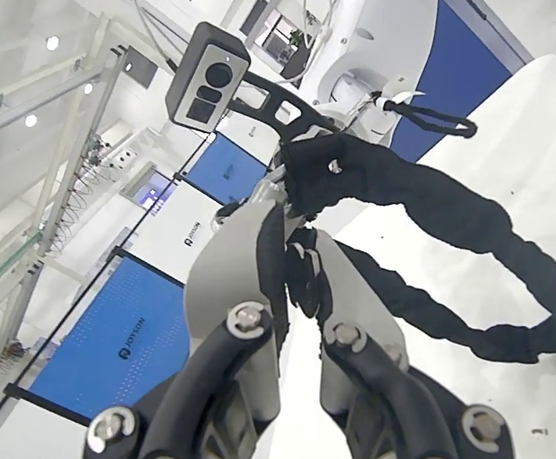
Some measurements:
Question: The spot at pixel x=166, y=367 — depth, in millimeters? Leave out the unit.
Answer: 3068

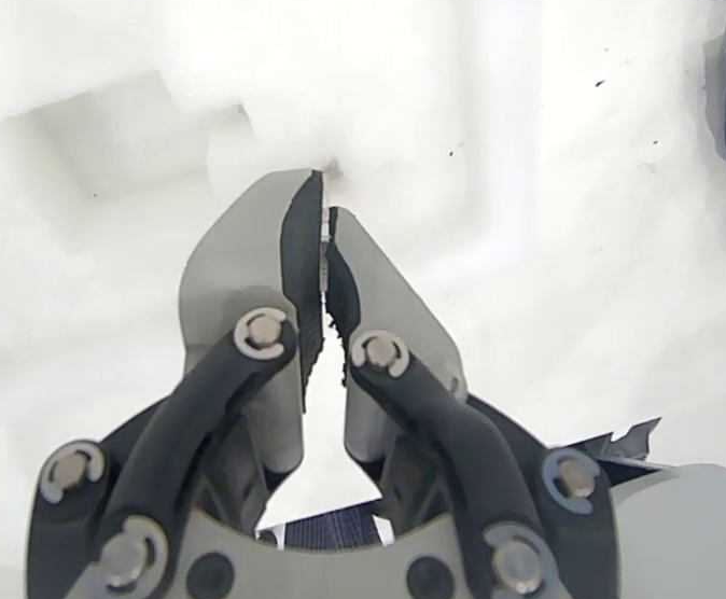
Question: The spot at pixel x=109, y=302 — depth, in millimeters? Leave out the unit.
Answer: 190

